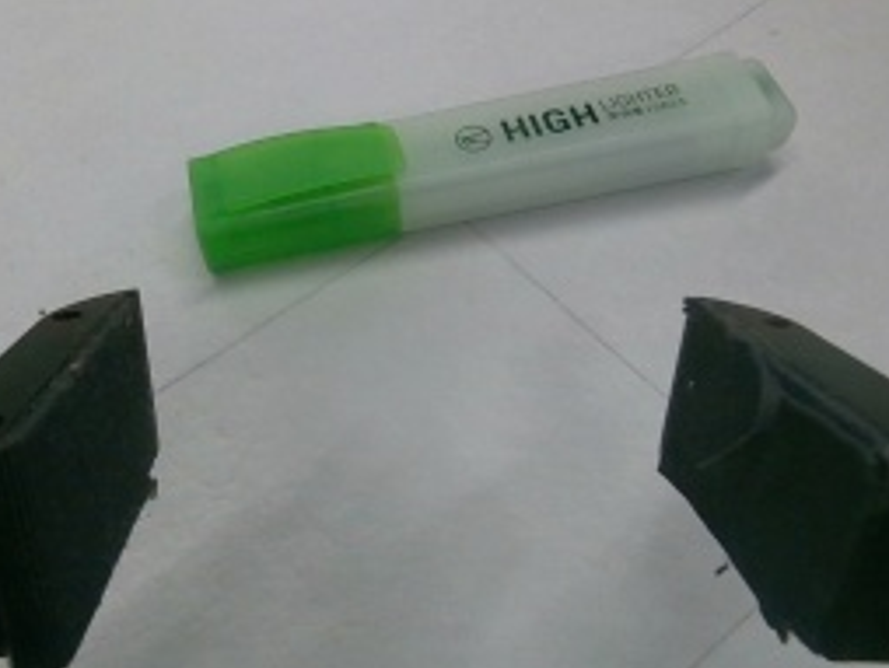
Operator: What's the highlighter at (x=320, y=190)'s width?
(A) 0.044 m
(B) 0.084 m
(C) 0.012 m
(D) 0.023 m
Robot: D
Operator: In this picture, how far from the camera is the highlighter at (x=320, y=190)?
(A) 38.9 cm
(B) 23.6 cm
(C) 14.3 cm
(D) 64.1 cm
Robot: C
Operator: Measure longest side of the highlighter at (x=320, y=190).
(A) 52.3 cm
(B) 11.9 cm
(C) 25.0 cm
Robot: B
